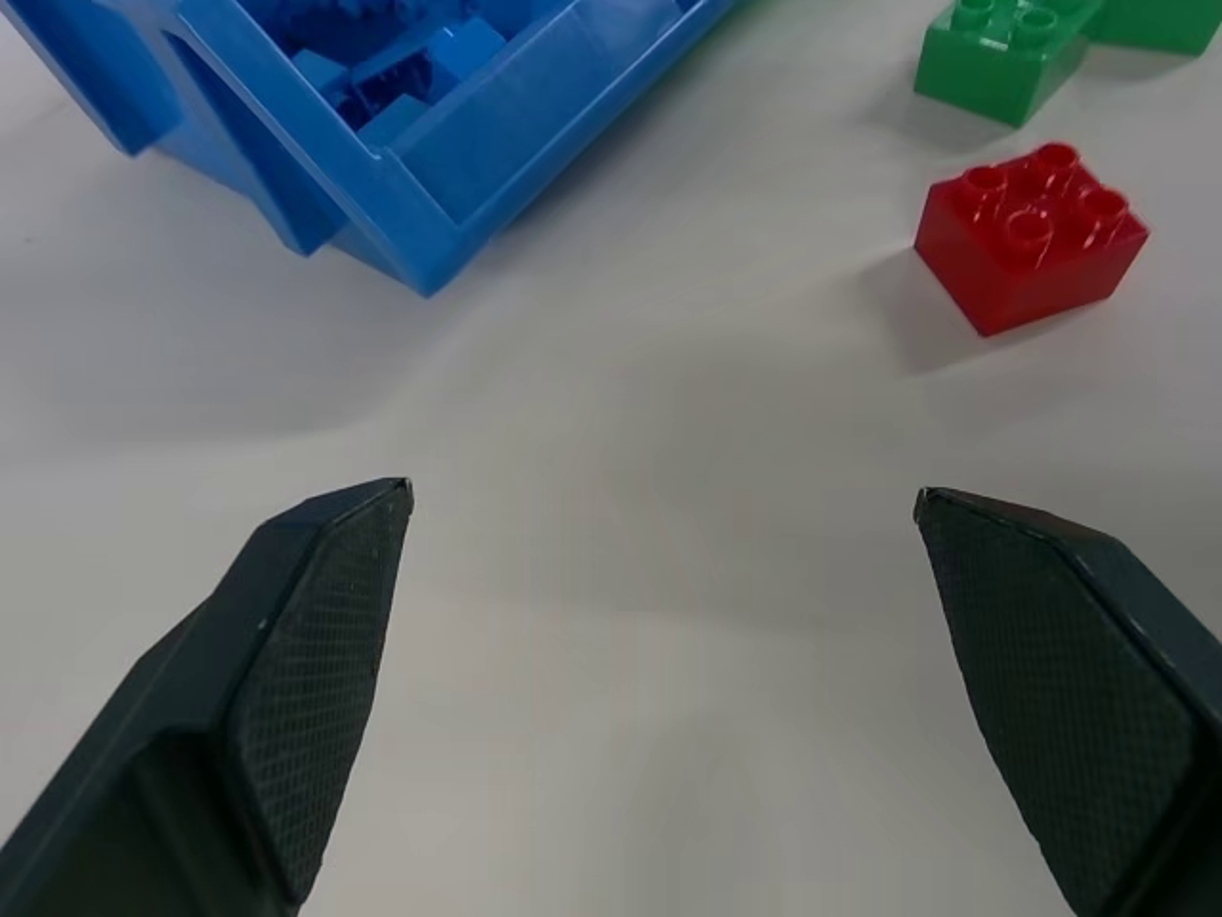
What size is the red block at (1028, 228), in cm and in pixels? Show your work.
Physical size ≈ 3.7 cm
Endpoints: (1007, 163), (1056, 312)
Apparent size = sqrt((1056 - 1007)^2 + (312 - 163)^2) = 157 px
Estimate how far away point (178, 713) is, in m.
0.06
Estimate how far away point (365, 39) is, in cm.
23.6
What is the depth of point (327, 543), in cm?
7.3
